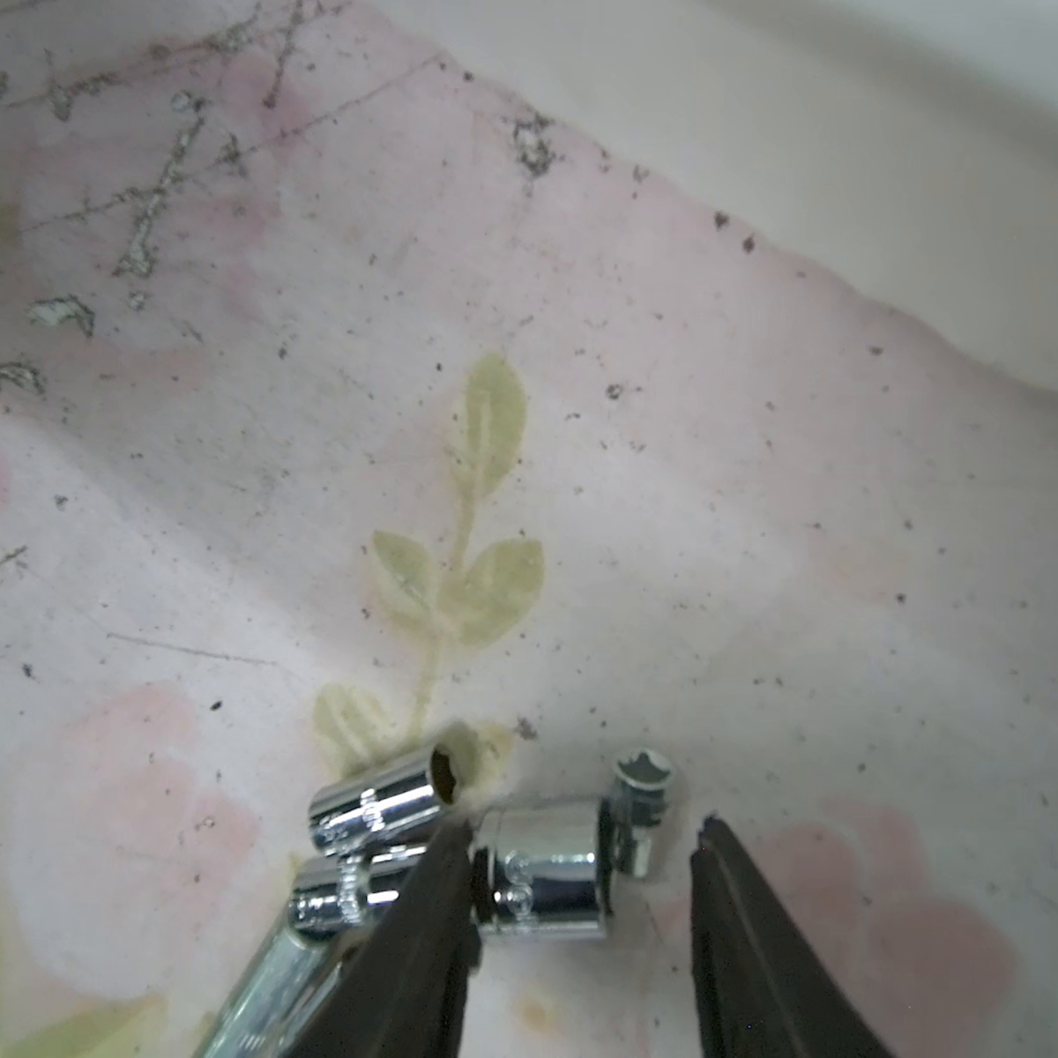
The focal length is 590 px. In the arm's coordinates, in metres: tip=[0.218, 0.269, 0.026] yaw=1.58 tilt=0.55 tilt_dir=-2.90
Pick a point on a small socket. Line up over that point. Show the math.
Small socket: at (640, 805)
Where the gripper would land: (579, 853)
Gap right in the image ≈ 0.009 m
Gap up in the image ≈ 0.004 m
Image right, in the arm's axes = (cos(yaw), sin(yaw)) = (cos(1.58), sin(1.58)) = (-0.009, 1.000)
Image up, in the arm's axes = (-sin(yaw), cos(yaw)) = (-1.000, -0.009)
Move = gap right * image right + gap up * image up = 0.009 * (-0.009, 1.000) + 0.004 * (-1.000, -0.009) = (-0.004, 0.009) m
Goal = tip + move = (0.218, 0.269) + (-0.004, 0.009) = (0.214, 0.278) m
Distance to move = sqrt((-0.004)^2 + 0.009^2) = 0.010 m
Lined up already (within 0.02 m)? 0.010 < 0.02, so yes
